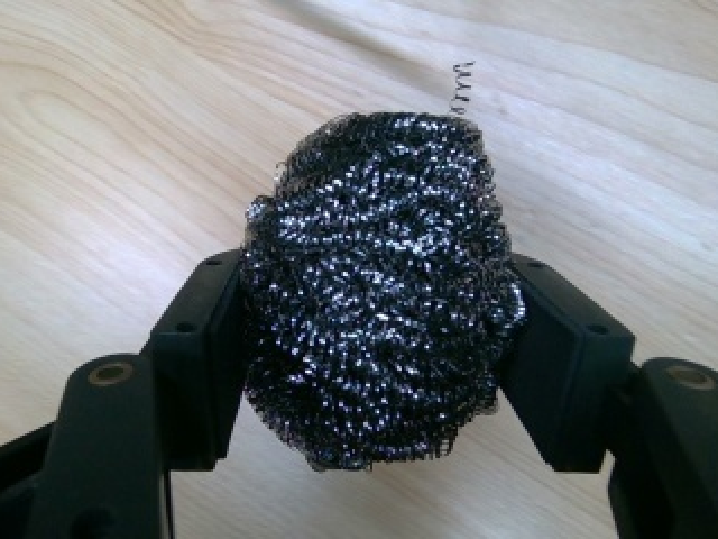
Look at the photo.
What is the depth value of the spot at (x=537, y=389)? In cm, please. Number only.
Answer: 8.2
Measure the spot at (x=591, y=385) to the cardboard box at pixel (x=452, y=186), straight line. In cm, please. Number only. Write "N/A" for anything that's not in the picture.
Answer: N/A
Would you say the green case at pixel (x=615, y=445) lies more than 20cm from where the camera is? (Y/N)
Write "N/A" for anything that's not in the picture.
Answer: N/A
